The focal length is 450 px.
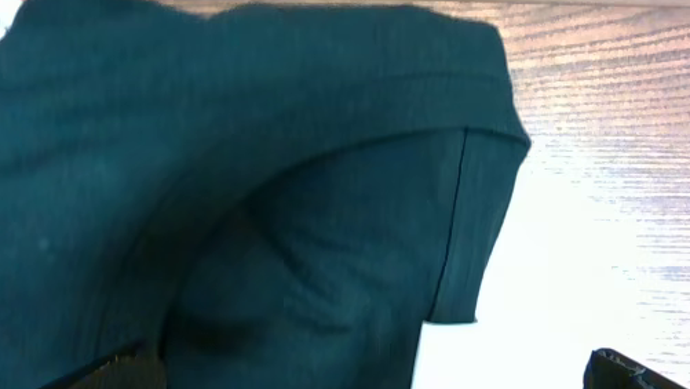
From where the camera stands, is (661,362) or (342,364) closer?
(342,364)

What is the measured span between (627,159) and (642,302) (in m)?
0.087

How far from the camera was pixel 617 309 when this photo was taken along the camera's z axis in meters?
0.251

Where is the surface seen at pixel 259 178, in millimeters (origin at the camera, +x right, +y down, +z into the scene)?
(-29, -5, 157)

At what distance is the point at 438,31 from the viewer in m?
0.168

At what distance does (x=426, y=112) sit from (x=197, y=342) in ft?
0.365

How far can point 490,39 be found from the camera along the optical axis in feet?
0.557

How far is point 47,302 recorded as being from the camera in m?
0.146

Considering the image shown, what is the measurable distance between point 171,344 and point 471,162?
12.2 centimetres

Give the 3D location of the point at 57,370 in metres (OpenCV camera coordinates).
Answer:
(-0.090, 0.055, 0.144)

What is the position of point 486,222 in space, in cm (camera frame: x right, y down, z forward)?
(5.5, 1.1, 16.8)

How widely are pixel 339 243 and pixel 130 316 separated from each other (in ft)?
0.236

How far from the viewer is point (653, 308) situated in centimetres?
25.0

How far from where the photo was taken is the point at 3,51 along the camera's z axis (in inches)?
6.27

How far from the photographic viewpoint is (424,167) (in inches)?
6.44

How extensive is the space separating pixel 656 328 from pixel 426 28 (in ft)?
0.731

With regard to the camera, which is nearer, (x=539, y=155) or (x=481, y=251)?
(x=481, y=251)

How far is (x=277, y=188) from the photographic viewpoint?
0.161m

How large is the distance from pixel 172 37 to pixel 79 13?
0.035m

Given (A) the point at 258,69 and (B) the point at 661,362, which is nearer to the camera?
(A) the point at 258,69

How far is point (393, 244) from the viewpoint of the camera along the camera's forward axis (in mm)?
161
